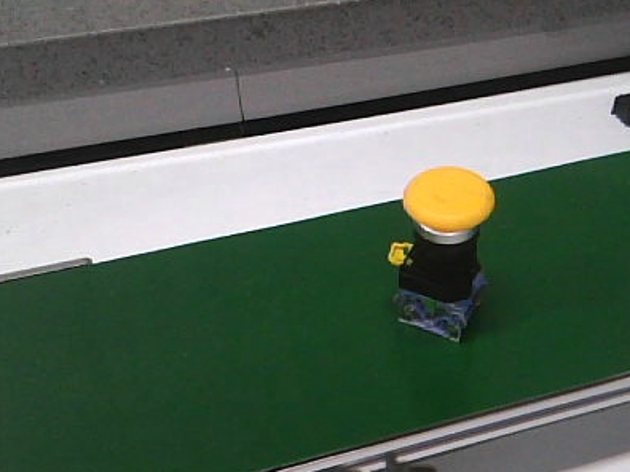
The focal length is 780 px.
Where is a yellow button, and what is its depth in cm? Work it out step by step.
Position in the image: (450, 200)
Edge pixels: (404, 199), (493, 199)
Size in pixels = 493 − 404 = 89 px
True size ≈ 3.7 cm
Distance from the camera = focal length × true size / size in pixels = 780 × 3.7 / 89 = 32.4 cm
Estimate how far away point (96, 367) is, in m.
0.361
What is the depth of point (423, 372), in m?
0.357
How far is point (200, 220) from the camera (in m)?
0.528
